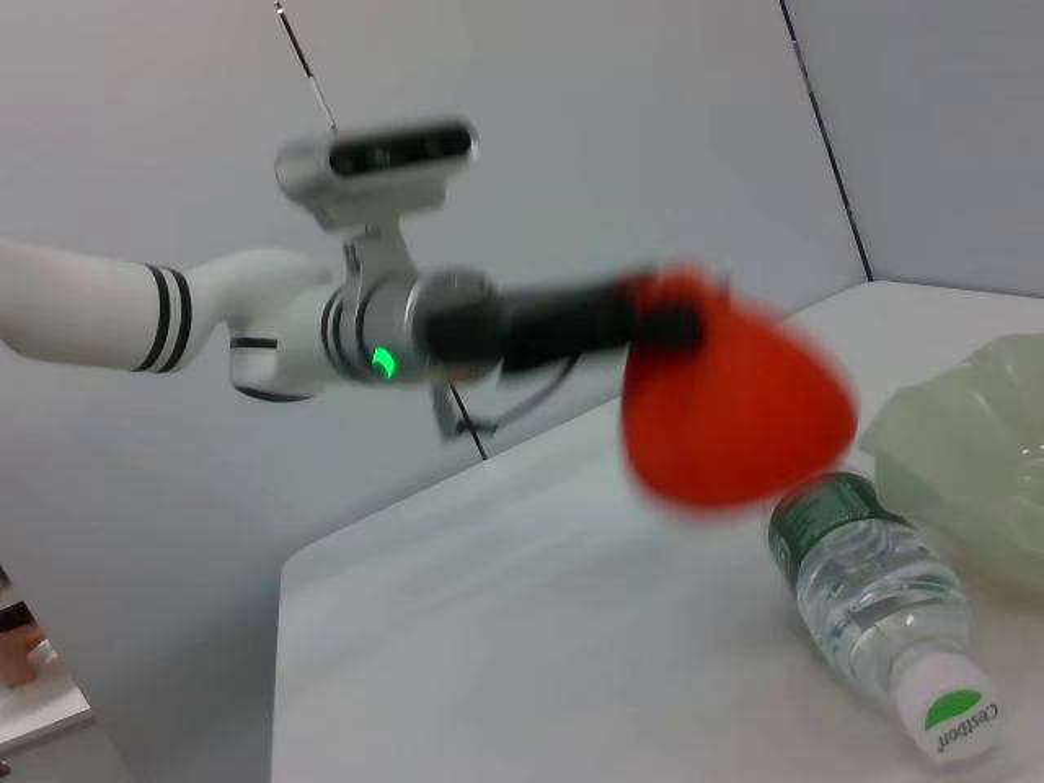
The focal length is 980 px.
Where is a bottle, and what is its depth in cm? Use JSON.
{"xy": [873, 606], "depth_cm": 36.1}
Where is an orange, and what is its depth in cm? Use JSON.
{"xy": [734, 408], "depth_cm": 37.5}
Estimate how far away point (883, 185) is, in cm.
83.8
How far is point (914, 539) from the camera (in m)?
0.389
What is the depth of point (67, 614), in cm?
81.1
